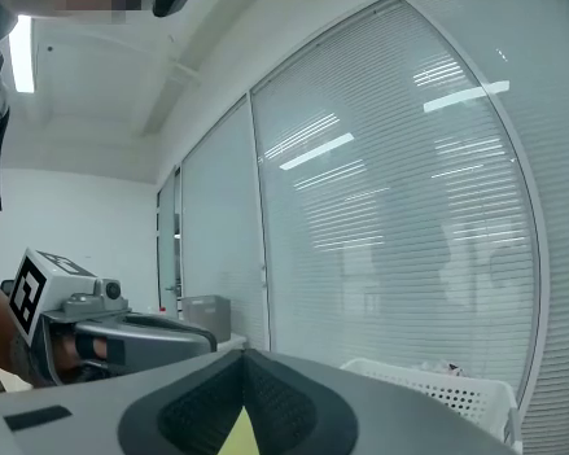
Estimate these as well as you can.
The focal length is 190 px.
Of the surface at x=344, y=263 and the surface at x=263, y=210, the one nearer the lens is the surface at x=344, y=263.
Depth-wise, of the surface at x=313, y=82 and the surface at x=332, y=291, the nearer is the surface at x=332, y=291.
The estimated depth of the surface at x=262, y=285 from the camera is 0.976 m.
